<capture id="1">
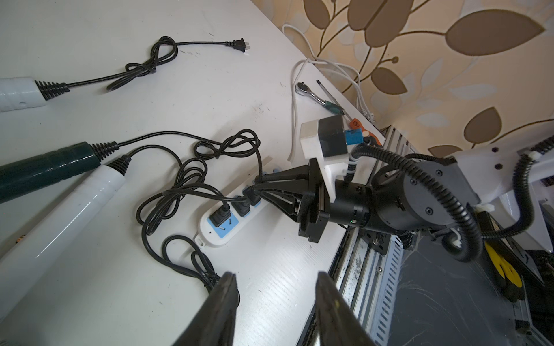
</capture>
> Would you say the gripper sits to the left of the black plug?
nope
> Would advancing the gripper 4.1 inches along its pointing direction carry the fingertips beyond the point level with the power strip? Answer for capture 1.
nope
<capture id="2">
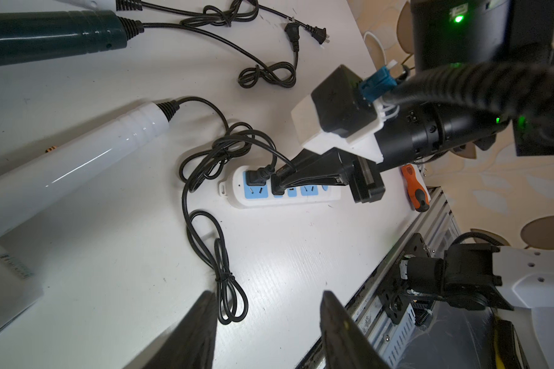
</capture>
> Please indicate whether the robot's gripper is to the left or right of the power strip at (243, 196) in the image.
right
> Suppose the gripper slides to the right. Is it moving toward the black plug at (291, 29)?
yep
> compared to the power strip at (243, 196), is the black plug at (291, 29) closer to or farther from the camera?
farther
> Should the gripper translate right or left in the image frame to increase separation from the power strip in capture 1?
right
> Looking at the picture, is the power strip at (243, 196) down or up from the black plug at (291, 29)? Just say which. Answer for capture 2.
down
